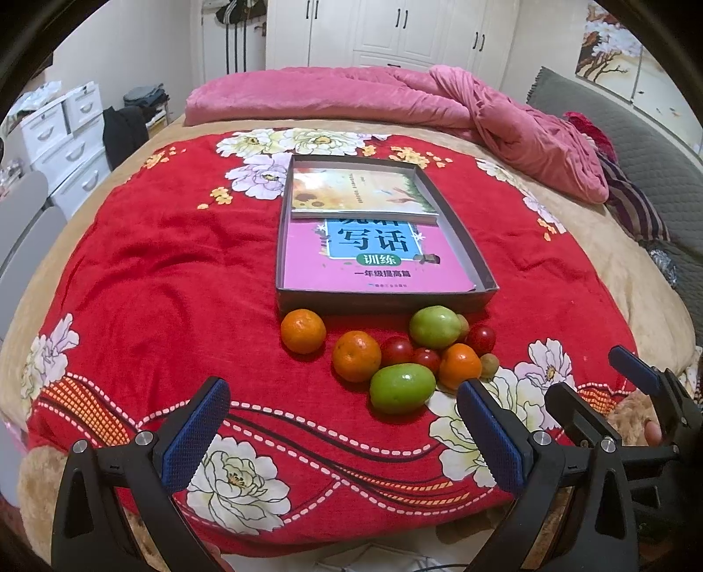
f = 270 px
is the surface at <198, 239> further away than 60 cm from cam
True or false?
False.
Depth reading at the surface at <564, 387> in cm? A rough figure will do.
Roughly 10 cm from the viewpoint.
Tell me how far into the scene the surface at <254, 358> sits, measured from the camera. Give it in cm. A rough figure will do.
Maybe 21 cm.
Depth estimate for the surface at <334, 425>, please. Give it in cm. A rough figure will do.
Around 19 cm.
